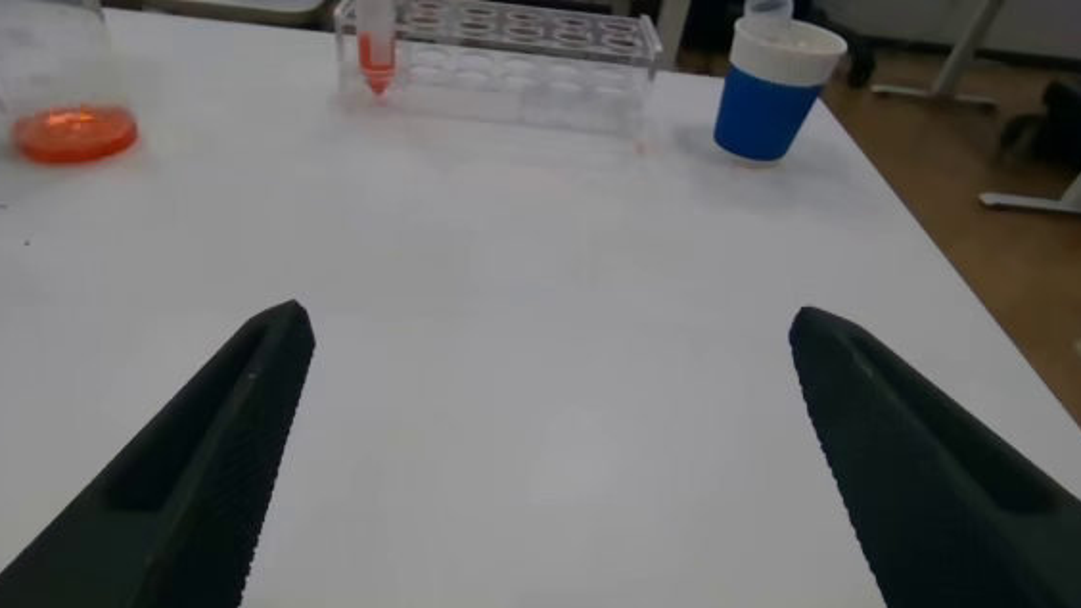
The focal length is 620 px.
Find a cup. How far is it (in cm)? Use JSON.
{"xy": [781, 68], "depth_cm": 43.3}
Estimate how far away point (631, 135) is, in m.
0.515
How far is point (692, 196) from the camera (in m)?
0.454
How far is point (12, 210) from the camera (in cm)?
36.8
